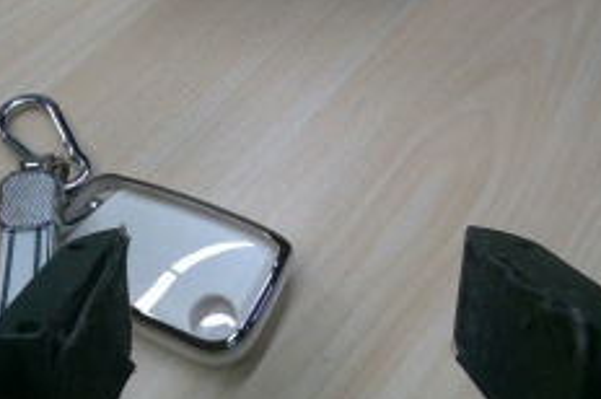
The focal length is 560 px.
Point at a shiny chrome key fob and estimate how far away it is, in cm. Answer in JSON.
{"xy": [208, 257], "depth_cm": 15.6}
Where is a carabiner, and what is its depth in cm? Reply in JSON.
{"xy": [32, 102], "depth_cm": 19.5}
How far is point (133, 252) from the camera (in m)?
0.157
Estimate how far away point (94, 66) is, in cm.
20.5
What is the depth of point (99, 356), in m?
0.082
